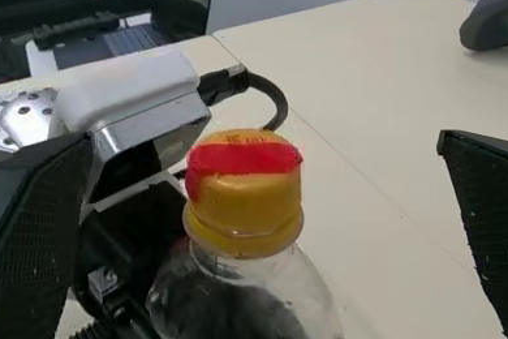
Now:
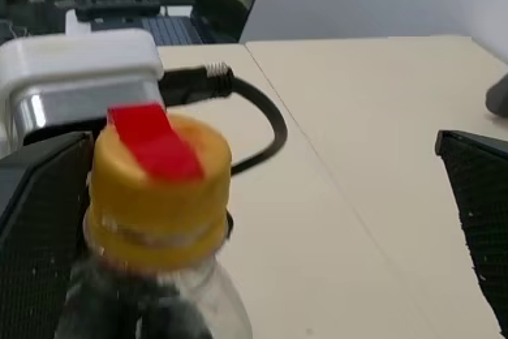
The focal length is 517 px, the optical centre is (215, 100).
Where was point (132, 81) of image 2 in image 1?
moved
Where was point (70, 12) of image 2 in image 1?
[30, 44]
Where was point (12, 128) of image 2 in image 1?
moved
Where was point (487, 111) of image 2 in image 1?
[464, 48]
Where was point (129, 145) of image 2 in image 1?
moved
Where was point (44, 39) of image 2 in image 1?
moved
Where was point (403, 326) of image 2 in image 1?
[435, 273]
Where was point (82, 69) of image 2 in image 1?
moved
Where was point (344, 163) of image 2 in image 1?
[338, 128]
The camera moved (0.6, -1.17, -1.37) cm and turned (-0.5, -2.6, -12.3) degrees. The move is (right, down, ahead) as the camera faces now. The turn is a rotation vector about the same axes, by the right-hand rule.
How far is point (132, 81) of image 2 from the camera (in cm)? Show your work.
Match in image 1: it moved, so can't triangulate
Estimated depth: about 14.0 cm
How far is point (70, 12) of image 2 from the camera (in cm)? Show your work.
Match in image 1: (30, 44)
Lens distortion: small
Corrected for the turn = (30, 44) rotated by (0.5, 2.6, 12.3) degrees = (72, 5)
Disparity in y = 5 - 12 = -7 px, too small to triangulate
Estimated depth: about 97.4 cm
